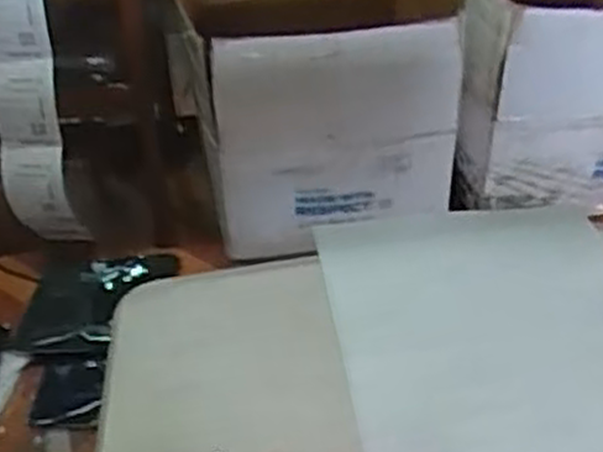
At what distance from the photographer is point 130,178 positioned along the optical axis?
1.819 metres

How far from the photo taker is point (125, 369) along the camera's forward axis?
19.09 inches

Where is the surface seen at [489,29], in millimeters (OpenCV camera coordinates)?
(288, -301, 1397)

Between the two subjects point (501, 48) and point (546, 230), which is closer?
point (546, 230)

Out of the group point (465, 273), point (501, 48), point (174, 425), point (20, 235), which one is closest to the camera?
point (174, 425)

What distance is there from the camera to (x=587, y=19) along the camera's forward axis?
1386mm

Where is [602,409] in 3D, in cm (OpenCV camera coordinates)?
(14.7, 9.0, 44.0)

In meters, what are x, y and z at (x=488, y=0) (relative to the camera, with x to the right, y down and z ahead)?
(0.279, -0.335, 1.360)

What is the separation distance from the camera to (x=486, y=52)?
143.1 centimetres

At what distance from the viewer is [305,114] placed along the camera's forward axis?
141.2 centimetres

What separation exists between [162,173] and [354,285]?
133.0 centimetres

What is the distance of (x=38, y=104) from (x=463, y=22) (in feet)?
2.153

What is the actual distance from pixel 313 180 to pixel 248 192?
0.357ft

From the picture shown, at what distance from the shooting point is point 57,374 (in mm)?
1387

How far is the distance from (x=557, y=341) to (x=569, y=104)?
1077 millimetres

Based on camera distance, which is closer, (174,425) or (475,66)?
(174,425)

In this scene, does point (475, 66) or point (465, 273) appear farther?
point (475, 66)

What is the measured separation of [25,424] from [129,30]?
627mm

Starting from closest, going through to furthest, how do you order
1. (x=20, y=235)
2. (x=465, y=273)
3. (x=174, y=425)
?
(x=174, y=425), (x=465, y=273), (x=20, y=235)

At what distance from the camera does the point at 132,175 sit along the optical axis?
5.957 feet

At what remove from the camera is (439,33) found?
1346 mm

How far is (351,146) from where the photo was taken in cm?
145.7

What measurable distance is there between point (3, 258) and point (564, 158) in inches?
38.25
